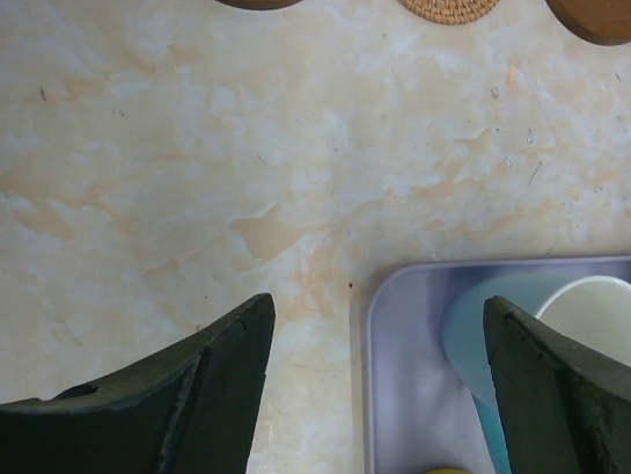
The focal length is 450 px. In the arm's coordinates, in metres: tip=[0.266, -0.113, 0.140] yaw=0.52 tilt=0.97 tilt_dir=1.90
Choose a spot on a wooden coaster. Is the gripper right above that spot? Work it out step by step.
Wooden coaster: at (606, 6)
Going straight down, the gripper lands at: (325, 297)
Gap right in the picture ≈ 0.197 m
Gap up in the picture ≈ 0.204 m
Picture right, in the arm's axes = (cos(yaw), sin(yaw)) = (cos(0.52), sin(0.52)) = (0.868, 0.497)
Picture up, in the arm's axes = (-sin(yaw), cos(yaw)) = (-0.497, 0.868)
Move = gap right × picture right + gap up × picture up = 0.197 × (0.868, 0.497) + 0.204 × (-0.497, 0.868) = (0.070, 0.275) m
Target = tip + move = (0.266, -0.113) + (0.070, 0.275) = (0.336, 0.162) m
Length of the move = √(0.070² + 0.275²) = 0.284 m
Lined up (within 0.02 m)? 0.284 ≥ 0.02, so no
